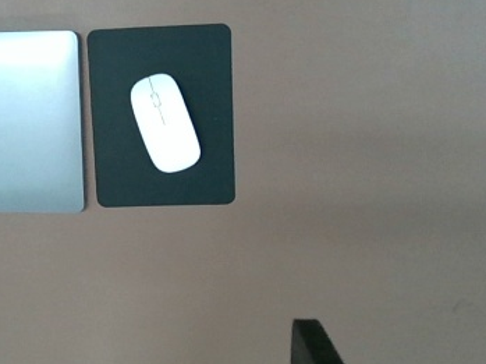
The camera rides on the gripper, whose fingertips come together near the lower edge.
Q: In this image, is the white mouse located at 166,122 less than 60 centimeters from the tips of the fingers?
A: yep
